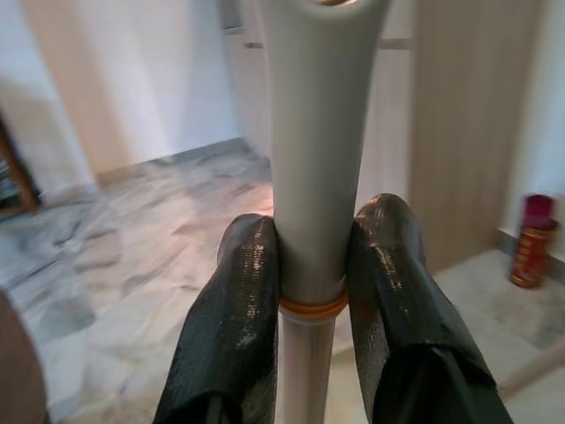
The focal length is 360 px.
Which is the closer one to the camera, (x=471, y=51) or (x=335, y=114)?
(x=335, y=114)

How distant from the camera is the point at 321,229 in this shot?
83mm

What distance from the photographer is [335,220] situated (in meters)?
0.082

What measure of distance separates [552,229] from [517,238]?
0.303ft

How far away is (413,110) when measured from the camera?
924 mm

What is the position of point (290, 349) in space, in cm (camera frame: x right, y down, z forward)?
(0.1, 4.3, 11.2)

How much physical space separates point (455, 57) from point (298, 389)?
99.5 cm

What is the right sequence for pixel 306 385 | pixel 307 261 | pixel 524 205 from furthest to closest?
pixel 524 205 → pixel 306 385 → pixel 307 261

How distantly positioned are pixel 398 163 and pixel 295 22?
3.358 feet

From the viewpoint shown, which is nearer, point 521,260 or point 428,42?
point 428,42

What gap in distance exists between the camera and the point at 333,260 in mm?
89

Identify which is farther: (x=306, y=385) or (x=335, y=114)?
(x=306, y=385)

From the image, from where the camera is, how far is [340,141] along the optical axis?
0.072 meters

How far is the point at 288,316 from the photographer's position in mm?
99

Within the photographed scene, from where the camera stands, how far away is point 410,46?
0.868 m

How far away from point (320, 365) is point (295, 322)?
0.028 metres

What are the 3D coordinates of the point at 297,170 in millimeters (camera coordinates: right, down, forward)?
(2, -9, 76)

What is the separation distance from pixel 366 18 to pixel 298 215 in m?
0.041

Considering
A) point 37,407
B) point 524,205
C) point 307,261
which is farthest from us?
point 524,205

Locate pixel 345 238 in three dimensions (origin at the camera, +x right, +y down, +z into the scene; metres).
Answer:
(0.014, 0.006, 0.088)

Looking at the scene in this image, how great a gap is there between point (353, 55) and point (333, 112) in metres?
0.010

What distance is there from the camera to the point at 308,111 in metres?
0.068

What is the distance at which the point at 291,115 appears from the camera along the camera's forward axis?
7.0 cm
